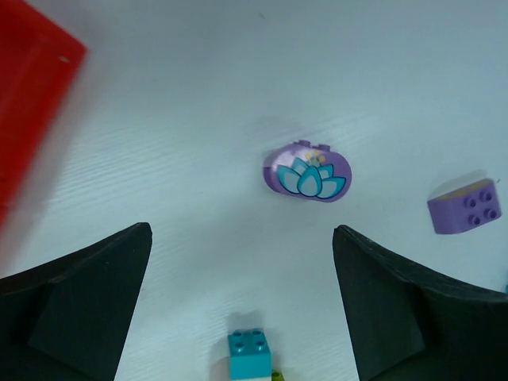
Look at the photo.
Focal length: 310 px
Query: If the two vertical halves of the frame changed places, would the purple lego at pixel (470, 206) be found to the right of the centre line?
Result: no
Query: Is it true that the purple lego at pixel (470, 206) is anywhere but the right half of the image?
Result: no
